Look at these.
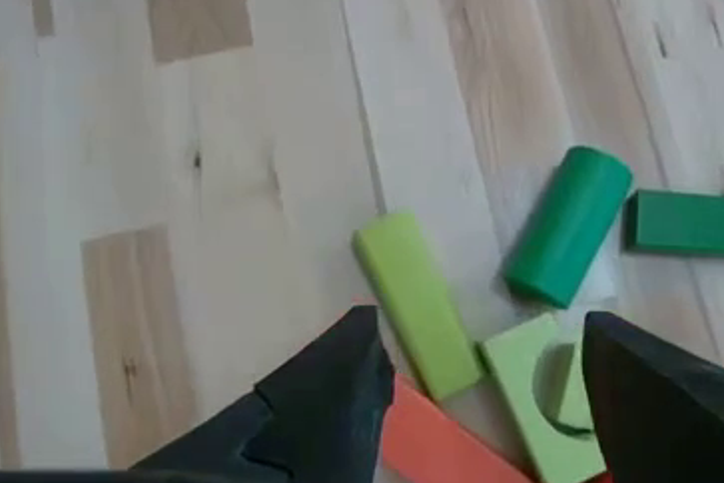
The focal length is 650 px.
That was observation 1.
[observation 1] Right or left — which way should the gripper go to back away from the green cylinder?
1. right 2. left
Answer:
2
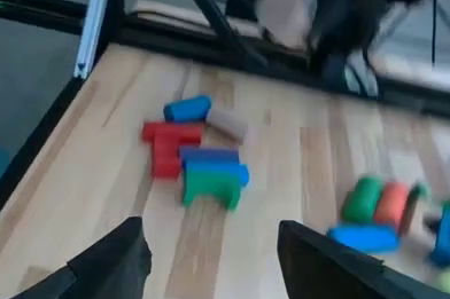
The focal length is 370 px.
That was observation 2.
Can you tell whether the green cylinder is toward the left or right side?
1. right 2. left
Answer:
1
